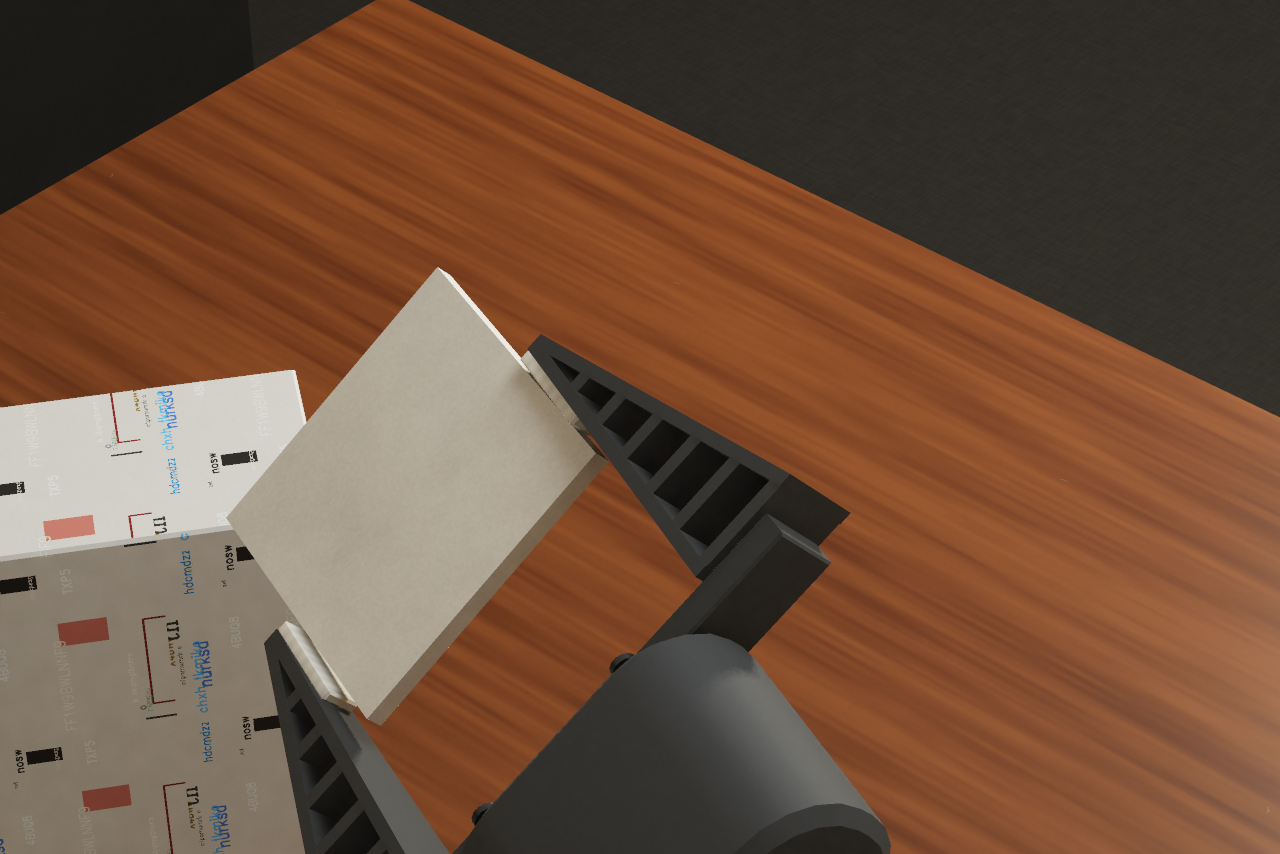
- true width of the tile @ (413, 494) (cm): 6.2
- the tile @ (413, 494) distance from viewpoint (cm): 61.4
